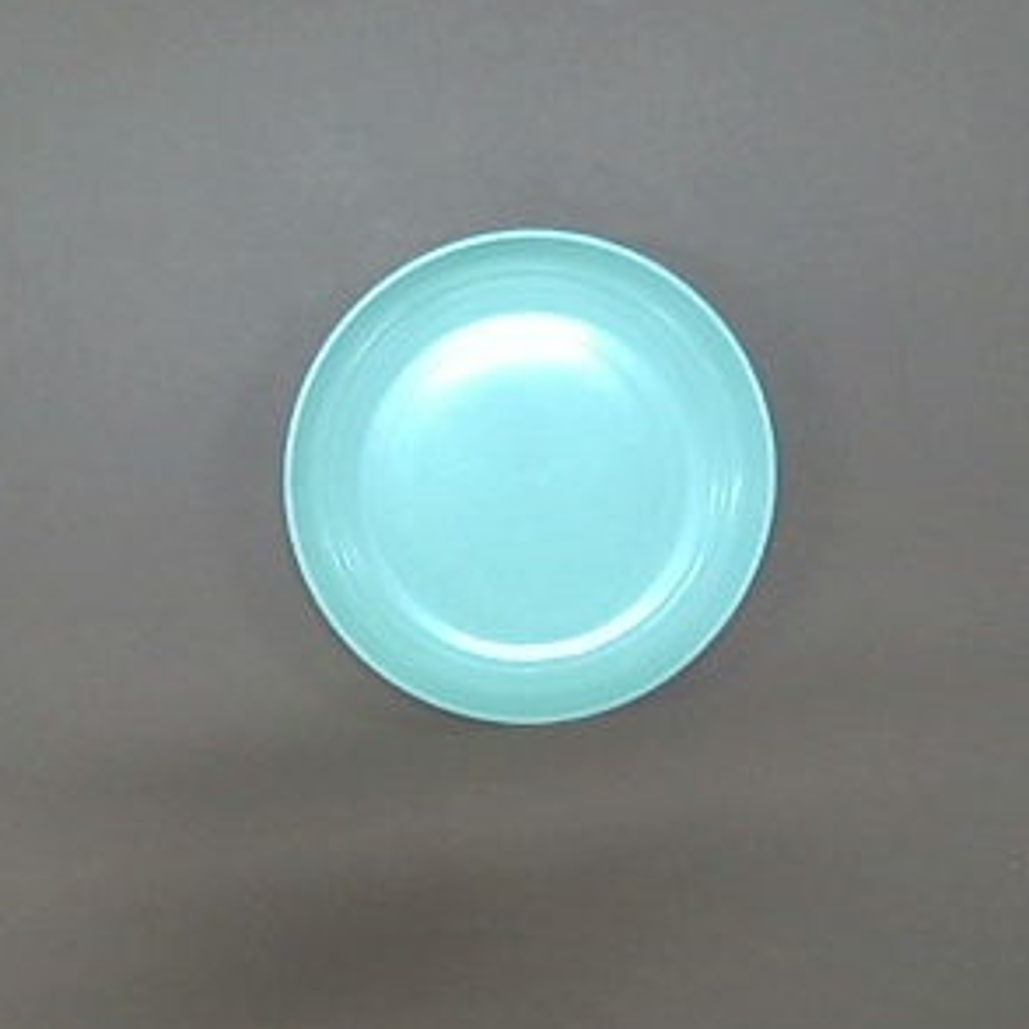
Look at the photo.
Could you tell me the width of the green plate? Round it. 20cm
